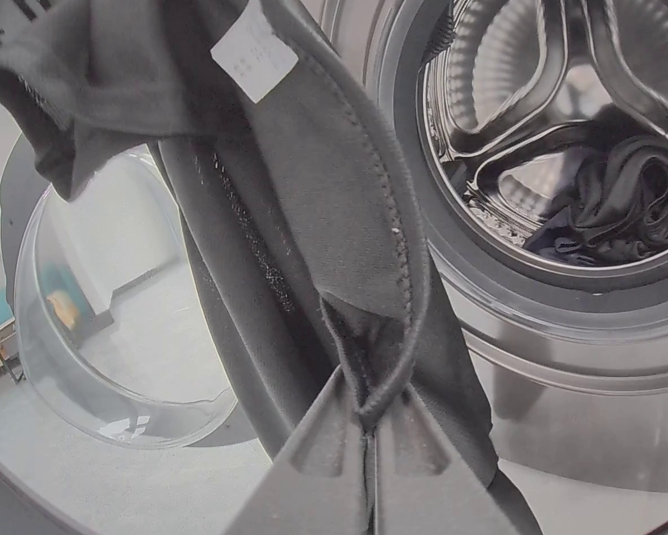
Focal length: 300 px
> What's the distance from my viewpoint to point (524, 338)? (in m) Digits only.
0.25
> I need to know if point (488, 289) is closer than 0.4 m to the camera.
yep
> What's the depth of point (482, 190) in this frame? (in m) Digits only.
0.49
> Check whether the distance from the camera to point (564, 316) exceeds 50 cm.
nope
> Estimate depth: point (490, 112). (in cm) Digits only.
40
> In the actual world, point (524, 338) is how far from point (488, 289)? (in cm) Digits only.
6
